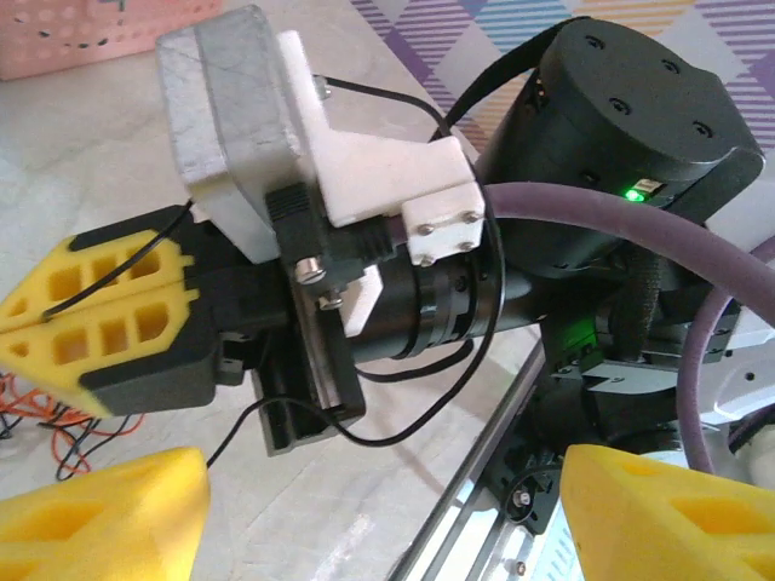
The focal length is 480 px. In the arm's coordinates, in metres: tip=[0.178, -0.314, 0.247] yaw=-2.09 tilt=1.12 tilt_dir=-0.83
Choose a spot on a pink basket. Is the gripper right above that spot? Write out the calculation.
Pink basket: pixel (46, 35)
Going straight down, the gripper lands at: (160, 555)
Offset right in the image ≈ -0.149 m
Offset up in the image ≈ 0.294 m
Image right, in the arm's axes = (cos(yaw), sin(yaw)) = (cos(-2.09), sin(-2.09)) = (-0.496, -0.868)
Image up, in the arm's axes = (-sin(yaw), cos(yaw)) = (0.868, -0.496)
Move = offset right × image right + offset up × image up = -0.149 × (-0.496, -0.868) + 0.294 × (0.868, -0.496) = (0.329, -0.016) m
New position = tip + move = (0.178, -0.314) + (0.329, -0.016) = (0.507, -0.330) m
Distance to move = √(0.329² + (-0.016)²) = 0.329 m
Lined up (within 0.02 m)? 0.329 ≥ 0.02, so no
